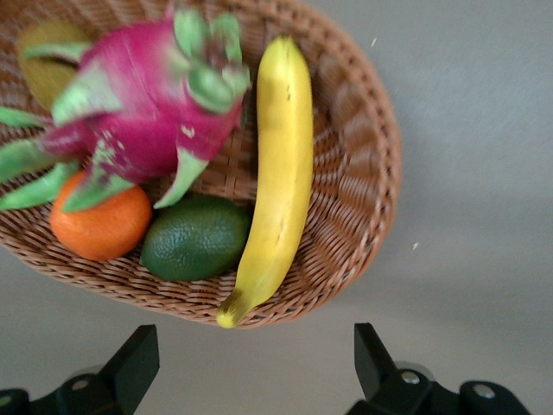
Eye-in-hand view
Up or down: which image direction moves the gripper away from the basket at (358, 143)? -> down
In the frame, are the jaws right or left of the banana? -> left
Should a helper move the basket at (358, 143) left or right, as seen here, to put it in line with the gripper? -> left
